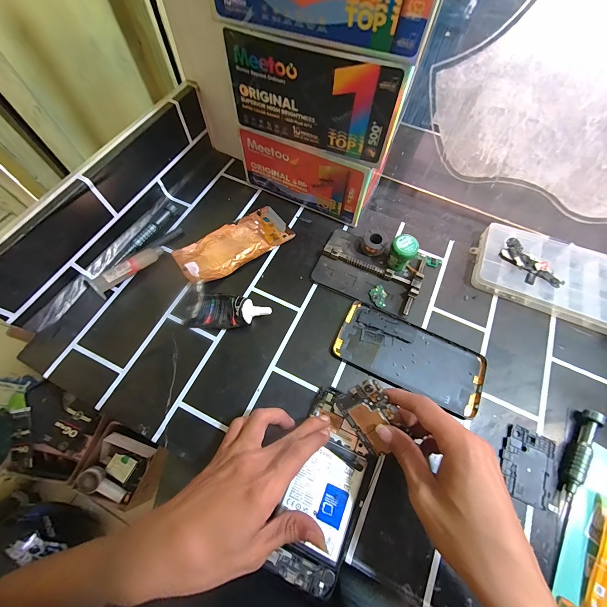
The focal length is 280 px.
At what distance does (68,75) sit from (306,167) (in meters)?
0.61

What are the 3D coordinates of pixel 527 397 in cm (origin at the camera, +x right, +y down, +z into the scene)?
(24.5, 10.2, 30.5)

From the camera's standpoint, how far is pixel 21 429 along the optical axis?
0.81 meters

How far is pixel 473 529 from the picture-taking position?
167 mm

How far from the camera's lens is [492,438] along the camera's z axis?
28.7cm

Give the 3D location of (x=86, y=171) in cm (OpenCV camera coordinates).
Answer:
(-23.3, -14.2, 29.9)

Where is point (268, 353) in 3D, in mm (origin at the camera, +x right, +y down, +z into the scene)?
(-40, 57, 317)

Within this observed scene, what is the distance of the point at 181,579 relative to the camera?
0.18 m

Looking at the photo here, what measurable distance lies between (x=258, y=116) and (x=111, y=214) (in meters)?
0.21

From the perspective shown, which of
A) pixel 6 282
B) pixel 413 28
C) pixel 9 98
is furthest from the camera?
pixel 9 98

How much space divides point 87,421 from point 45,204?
85.5cm

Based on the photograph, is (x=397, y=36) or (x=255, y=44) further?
(x=255, y=44)

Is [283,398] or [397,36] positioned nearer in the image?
[397,36]

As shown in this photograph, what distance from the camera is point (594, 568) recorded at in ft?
0.79

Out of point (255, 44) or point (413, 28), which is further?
point (255, 44)

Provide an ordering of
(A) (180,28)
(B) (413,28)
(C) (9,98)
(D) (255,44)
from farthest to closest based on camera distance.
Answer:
(C) (9,98)
(A) (180,28)
(D) (255,44)
(B) (413,28)

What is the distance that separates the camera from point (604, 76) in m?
0.24

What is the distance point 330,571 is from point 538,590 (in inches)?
5.91

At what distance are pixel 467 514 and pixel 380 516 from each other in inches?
4.58

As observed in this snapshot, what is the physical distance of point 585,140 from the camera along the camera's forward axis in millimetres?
281

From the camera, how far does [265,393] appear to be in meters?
0.30

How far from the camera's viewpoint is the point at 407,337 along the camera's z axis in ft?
1.06

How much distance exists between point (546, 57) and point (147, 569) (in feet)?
1.70
